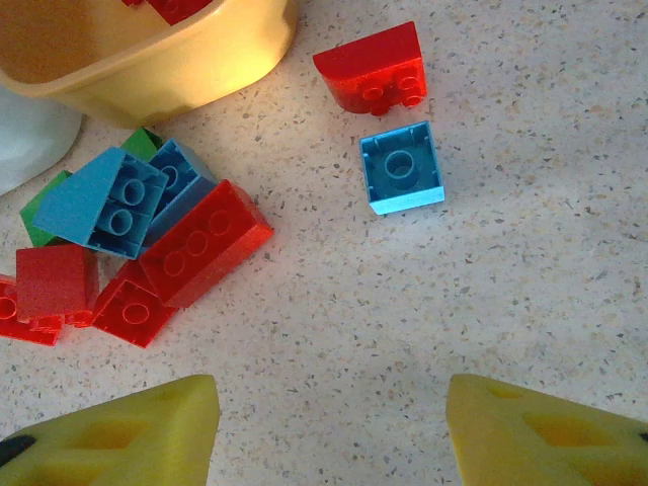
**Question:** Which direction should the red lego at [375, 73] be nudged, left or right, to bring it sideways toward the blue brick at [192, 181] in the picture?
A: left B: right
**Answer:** A

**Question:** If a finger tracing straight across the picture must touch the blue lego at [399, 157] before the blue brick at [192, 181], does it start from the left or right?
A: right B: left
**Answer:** A

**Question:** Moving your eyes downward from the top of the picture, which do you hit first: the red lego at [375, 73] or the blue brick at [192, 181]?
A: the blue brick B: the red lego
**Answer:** B

